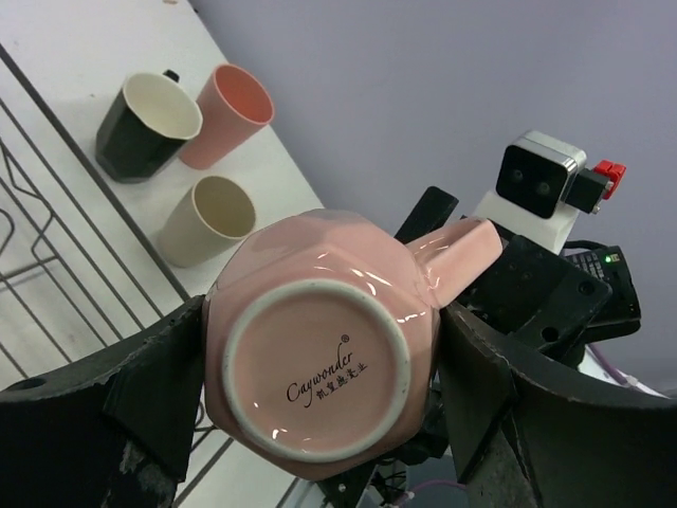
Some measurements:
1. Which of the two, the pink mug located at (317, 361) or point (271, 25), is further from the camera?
Point (271, 25), it's more distant.
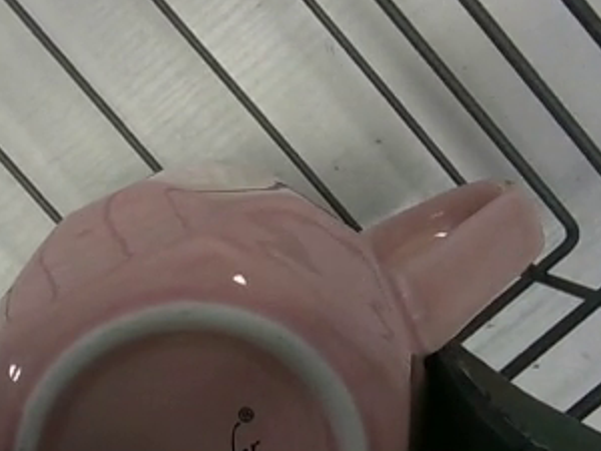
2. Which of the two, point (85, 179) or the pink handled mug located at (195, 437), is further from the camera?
Point (85, 179), it's more distant.
